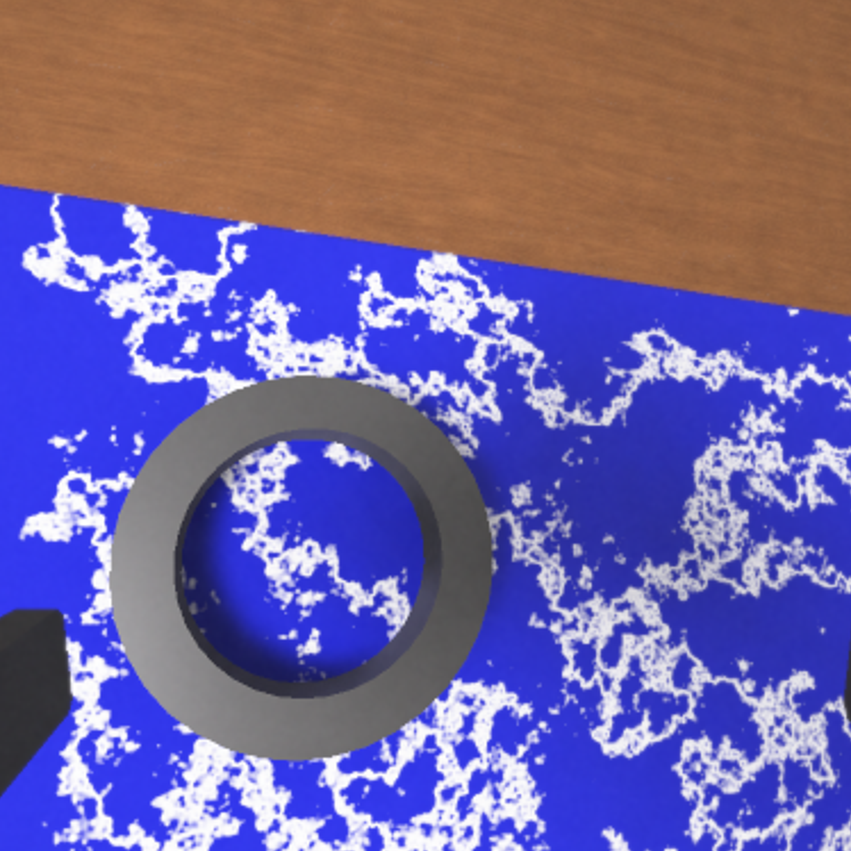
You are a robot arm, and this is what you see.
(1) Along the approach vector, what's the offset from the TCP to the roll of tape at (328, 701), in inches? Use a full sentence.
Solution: Looking down the gripper's axis, the fingertips are behind the roll of tape at (328, 701) by 3.6 in.
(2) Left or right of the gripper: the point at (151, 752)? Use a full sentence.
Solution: Relative to the gripper, the point at (151, 752) is on the left.
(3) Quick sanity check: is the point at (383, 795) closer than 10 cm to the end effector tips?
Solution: no
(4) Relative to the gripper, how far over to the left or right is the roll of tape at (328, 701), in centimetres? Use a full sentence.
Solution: I need to move sideways to line up with the roll of tape at (328, 701), and the move is 3.6 cm left.
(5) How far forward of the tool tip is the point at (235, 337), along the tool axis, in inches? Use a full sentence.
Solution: The fingertips would draw even with the point at (235, 337) after a forward move of 5.7 in.
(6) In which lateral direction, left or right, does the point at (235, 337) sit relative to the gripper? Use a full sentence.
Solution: In this image, the point at (235, 337) sits on the gripper's left.
